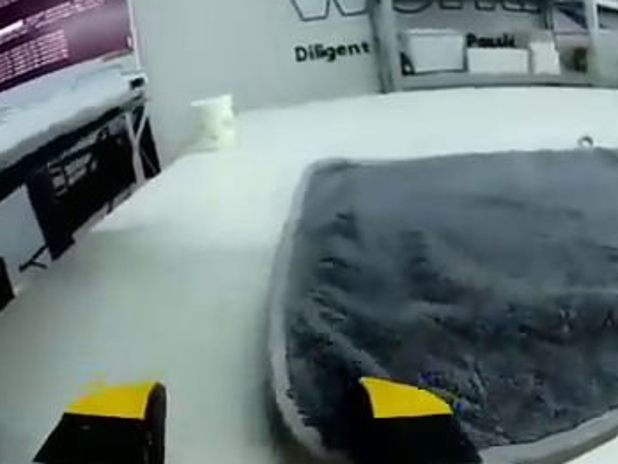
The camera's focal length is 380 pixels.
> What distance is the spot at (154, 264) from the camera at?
25.9 centimeters
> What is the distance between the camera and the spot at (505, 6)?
219.6 centimeters
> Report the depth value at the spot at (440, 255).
20.4 centimeters
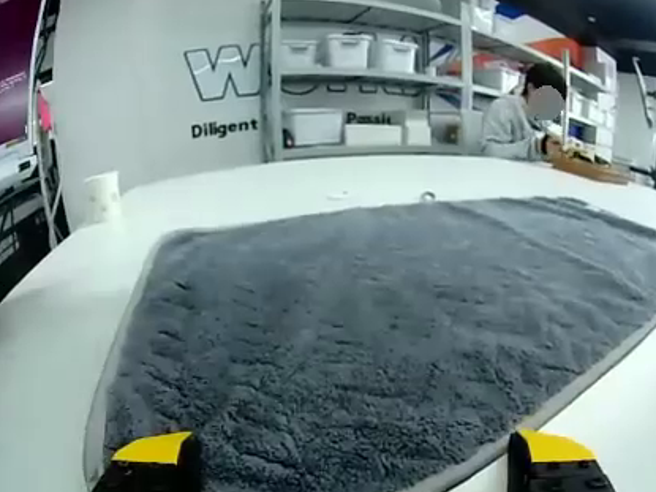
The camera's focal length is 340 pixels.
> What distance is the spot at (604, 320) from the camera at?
16.7 centimeters
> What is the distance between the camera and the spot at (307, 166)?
89.6 centimeters
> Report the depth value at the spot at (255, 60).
236.0 centimeters
